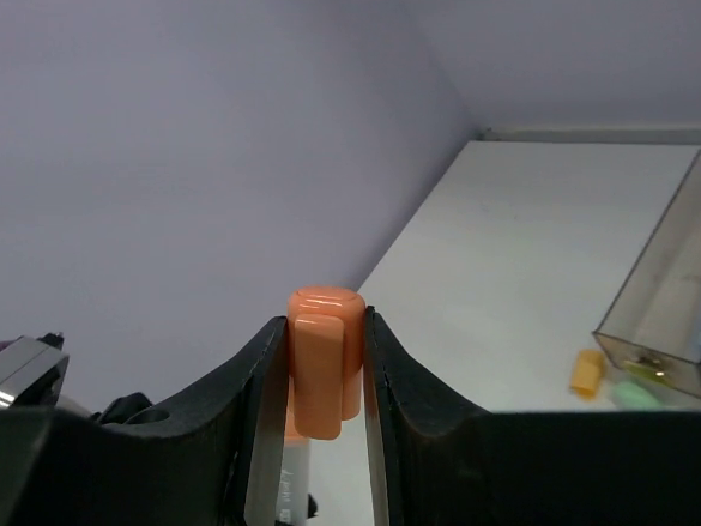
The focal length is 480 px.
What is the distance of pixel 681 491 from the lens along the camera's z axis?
0.031 m

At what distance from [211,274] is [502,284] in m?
0.374

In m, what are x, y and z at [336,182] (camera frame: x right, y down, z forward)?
(-0.022, -0.119, 0.706)

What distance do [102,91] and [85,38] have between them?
54 mm

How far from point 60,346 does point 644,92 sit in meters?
0.657

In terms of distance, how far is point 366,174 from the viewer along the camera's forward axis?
731 millimetres

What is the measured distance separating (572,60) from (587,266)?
10.92 inches

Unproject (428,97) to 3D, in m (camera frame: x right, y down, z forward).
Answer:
(0.125, -0.266, 0.763)

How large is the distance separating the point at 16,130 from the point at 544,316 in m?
0.591

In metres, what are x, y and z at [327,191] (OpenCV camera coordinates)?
(-0.034, -0.106, 0.701)

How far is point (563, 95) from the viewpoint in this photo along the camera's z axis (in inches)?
25.87

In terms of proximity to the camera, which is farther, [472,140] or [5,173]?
[472,140]

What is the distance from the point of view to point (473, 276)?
2.001ft

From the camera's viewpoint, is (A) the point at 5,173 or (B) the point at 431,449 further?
(A) the point at 5,173

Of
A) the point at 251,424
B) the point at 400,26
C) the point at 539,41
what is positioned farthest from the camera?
the point at 400,26

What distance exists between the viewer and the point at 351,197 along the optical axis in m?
0.725

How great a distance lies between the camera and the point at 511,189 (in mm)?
668

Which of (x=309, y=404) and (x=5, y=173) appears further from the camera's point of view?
(x=5, y=173)

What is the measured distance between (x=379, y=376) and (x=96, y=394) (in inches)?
23.68

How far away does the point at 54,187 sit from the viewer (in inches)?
20.19

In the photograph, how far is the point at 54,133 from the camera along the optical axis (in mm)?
502

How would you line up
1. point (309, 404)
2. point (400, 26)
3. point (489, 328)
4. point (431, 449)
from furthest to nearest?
point (400, 26) → point (489, 328) → point (309, 404) → point (431, 449)

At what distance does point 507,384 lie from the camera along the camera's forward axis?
0.489 meters
